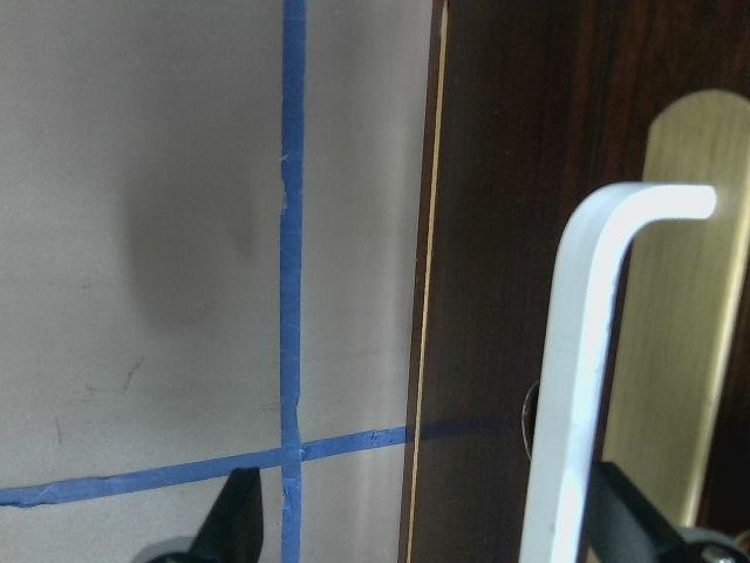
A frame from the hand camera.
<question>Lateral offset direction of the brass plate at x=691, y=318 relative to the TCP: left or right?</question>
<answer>Right</answer>
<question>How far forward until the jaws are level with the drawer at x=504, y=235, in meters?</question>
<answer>0.055 meters</answer>
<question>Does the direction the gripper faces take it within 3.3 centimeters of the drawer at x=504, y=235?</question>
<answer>No</answer>
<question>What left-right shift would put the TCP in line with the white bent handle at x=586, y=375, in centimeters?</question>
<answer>3.4 centimeters to the right</answer>
